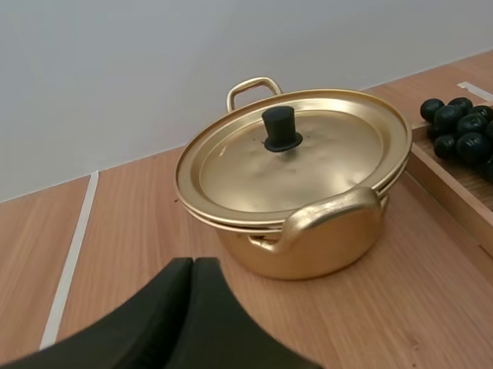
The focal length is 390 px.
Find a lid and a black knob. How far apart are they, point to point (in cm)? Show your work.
Lid: at (264, 161), depth ≈ 26.8 cm
Black knob: at (282, 138), depth ≈ 26.9 cm
Offset across the image ≈ 2.0 cm
Depth offset = 26.9 - 26.8 = 0.1 cm
Straight-line distance = sqrt(offset across the image^2 + depth offset^2) = sqrt(2.0^2 + 0.1^2) = 2.0 cm
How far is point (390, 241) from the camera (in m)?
0.280
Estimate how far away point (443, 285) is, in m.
0.241
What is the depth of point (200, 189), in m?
0.275
